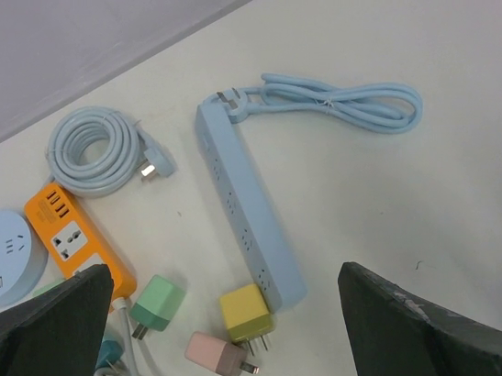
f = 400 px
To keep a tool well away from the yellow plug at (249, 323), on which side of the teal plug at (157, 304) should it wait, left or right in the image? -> left
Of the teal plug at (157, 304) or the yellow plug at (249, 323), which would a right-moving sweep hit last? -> the yellow plug
